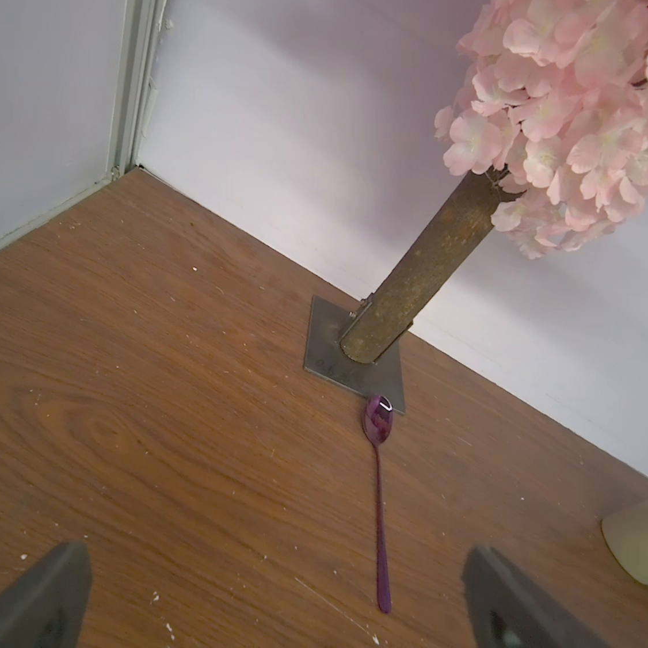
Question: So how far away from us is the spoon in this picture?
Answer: 46.4 cm

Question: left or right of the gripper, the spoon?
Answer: right

